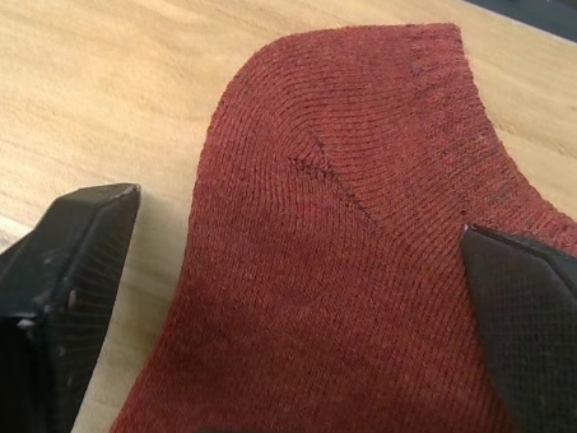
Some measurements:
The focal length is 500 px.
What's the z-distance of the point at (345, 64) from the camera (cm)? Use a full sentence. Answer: The camera sees the point at (345, 64) at a depth of 12.2 centimeters.
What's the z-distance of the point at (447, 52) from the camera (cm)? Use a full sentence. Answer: The camera sees the point at (447, 52) at a depth of 13.0 centimeters.
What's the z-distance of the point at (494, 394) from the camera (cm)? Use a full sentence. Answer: The camera sees the point at (494, 394) at a depth of 9.6 centimeters.
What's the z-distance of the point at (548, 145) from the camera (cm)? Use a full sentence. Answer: The camera sees the point at (548, 145) at a depth of 12.4 centimeters.
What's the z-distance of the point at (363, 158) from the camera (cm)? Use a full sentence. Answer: The camera sees the point at (363, 158) at a depth of 11.3 centimeters.
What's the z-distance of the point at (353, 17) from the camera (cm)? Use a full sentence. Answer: The camera sees the point at (353, 17) at a depth of 12.6 centimeters.
